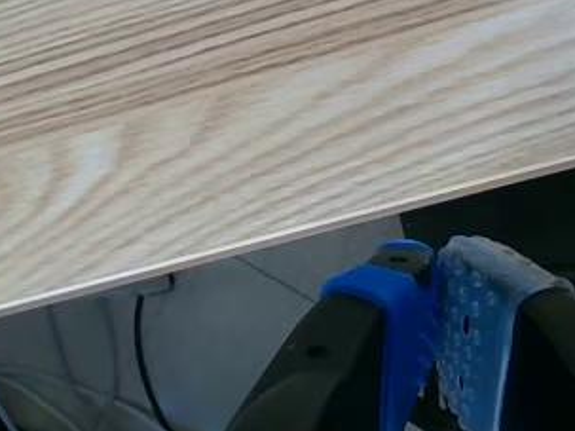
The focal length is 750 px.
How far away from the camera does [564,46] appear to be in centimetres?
15.4

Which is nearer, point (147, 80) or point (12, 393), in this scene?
point (147, 80)

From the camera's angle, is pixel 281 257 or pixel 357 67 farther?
pixel 281 257

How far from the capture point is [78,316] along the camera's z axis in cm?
97.7

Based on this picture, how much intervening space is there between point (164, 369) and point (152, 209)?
806 millimetres

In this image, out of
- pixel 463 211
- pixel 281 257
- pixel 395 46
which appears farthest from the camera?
pixel 281 257

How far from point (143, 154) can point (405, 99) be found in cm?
6.1

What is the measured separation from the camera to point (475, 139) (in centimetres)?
15.7

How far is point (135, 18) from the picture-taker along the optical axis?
17.8 centimetres

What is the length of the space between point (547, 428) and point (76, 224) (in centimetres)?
12.3

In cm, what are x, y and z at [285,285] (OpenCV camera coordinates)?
(-0.1, 8.6, 91.4)

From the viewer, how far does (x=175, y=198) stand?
0.565 feet

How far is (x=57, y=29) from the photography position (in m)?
0.18

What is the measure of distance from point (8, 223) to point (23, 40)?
0.04m

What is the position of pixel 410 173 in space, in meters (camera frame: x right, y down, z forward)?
(0.027, -0.009, 0.160)

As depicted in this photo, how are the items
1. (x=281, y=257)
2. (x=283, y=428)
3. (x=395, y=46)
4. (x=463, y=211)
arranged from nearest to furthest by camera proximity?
(x=283, y=428) → (x=395, y=46) → (x=463, y=211) → (x=281, y=257)

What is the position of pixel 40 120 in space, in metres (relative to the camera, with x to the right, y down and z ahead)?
(-0.057, -0.022, 0.182)

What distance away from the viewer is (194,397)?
93.4 cm

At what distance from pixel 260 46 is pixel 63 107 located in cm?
4.9

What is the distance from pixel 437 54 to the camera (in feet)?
0.53

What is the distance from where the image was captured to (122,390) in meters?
0.96

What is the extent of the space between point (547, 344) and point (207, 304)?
34.15 inches

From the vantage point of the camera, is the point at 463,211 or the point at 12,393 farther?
the point at 12,393
